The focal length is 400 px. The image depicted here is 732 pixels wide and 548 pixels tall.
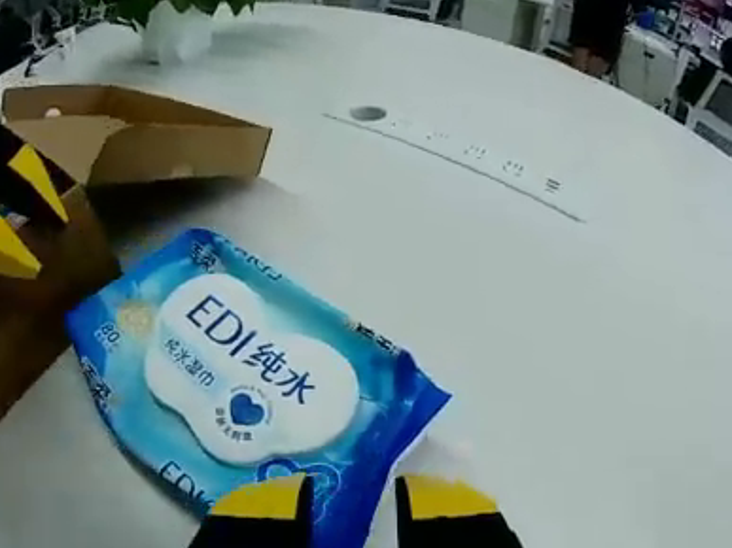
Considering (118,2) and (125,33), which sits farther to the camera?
(125,33)

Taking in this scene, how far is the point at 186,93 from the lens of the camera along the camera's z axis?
0.48 metres

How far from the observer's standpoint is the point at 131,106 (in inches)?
14.60

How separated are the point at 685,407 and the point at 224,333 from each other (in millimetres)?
296

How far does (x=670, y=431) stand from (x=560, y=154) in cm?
32.2

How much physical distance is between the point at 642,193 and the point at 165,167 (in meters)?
0.47

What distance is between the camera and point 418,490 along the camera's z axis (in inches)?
3.60

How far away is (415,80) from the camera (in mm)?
516

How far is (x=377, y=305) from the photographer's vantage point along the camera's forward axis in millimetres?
243

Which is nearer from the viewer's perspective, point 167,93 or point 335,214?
point 335,214

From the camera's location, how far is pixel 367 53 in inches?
23.61

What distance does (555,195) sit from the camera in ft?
1.12

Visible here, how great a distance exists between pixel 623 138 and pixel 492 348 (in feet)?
1.51

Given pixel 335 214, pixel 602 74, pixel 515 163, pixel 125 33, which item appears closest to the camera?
pixel 335 214

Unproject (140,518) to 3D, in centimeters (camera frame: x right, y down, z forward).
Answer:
(-11.0, 11.8, 14.5)

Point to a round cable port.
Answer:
[366, 114]

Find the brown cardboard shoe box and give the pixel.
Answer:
[2, 331]

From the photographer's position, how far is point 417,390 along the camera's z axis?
0.16m

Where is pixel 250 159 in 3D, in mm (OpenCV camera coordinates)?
(-89, -91, 295)
